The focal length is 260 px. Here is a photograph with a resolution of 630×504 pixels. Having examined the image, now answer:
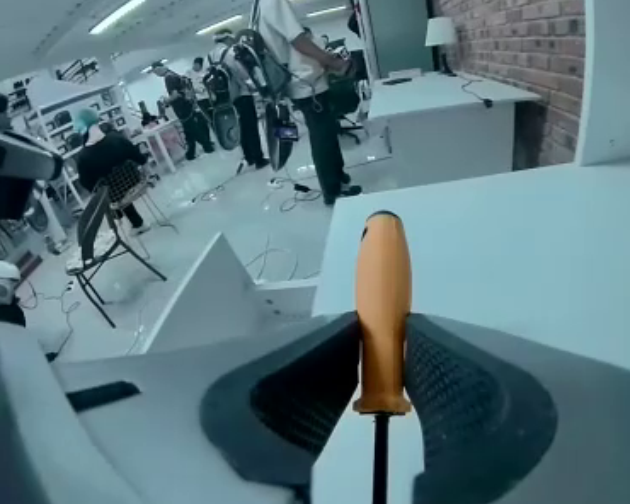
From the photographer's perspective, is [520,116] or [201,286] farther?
[520,116]

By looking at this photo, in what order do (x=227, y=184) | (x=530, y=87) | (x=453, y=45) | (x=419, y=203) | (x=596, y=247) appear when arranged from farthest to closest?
(x=227, y=184)
(x=453, y=45)
(x=530, y=87)
(x=419, y=203)
(x=596, y=247)

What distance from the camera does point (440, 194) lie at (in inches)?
11.24

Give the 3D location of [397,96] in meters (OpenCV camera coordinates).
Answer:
(0.330, -0.662, 0.921)

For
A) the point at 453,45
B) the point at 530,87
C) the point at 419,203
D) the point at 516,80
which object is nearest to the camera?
the point at 419,203

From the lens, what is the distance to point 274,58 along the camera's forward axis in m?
1.128

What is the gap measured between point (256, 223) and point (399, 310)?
1963 millimetres

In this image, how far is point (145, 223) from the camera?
2656 mm

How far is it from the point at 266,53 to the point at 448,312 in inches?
57.79

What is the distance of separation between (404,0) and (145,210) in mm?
3429

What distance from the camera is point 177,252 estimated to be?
2.035 metres

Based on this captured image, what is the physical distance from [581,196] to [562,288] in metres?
0.150

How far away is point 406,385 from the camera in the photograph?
106 mm

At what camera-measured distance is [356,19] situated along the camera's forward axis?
6.193 feet

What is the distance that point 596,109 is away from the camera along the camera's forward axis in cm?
16.3

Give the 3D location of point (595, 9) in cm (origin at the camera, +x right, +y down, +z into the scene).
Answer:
(29.4, -25.6, 8.8)

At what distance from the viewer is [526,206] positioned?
216 millimetres

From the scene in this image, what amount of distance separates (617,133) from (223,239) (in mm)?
625

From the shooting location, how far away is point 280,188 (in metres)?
2.351

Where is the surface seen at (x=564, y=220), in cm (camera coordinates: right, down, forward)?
(24.8, -1.9, 18.2)

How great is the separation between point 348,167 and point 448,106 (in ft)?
5.398

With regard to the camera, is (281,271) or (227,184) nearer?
(281,271)

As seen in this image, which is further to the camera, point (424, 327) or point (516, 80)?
point (516, 80)
